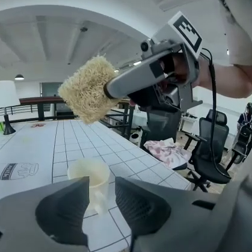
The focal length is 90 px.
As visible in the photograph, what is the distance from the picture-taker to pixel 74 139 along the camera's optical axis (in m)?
0.447

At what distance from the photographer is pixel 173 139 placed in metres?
1.235

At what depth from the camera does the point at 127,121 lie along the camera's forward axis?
1.671 meters

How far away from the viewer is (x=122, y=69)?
478.6 cm

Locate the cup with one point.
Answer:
[88, 173]

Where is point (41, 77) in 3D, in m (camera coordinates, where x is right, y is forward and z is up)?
(-4.488, 3.414, 2.906)

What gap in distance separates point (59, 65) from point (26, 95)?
8.504 feet

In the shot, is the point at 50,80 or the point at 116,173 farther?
the point at 50,80

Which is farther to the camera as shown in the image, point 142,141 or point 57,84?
point 57,84

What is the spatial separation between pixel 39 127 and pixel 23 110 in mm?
5823

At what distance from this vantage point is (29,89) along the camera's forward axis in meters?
3.132

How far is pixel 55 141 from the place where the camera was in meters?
0.381

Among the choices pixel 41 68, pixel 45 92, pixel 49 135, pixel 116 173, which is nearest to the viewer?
pixel 116 173

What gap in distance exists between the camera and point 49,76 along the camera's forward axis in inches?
143.93

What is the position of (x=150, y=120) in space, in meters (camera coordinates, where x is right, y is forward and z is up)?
(0.353, 1.366, 0.080)

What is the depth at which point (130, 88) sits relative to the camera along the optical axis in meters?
0.113

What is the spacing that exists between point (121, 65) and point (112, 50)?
1243 millimetres

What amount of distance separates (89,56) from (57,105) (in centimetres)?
329.5
